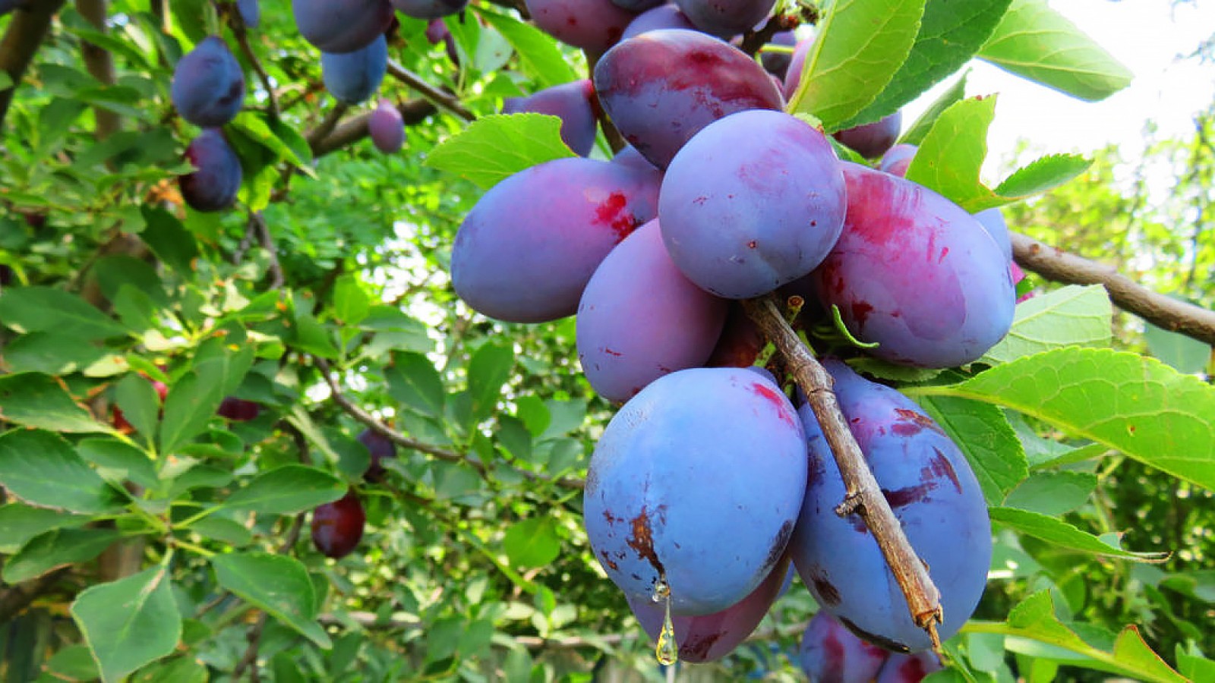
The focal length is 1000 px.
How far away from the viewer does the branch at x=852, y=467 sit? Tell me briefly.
Estimated at 167 millimetres.
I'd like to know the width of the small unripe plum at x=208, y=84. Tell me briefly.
Around 36 millimetres, I'd say.
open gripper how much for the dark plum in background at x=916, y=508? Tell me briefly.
36 millimetres, roughly.
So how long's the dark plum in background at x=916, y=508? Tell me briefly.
I'd put the dark plum in background at x=916, y=508 at 51 millimetres.
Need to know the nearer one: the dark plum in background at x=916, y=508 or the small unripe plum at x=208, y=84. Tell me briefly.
The dark plum in background is closest.
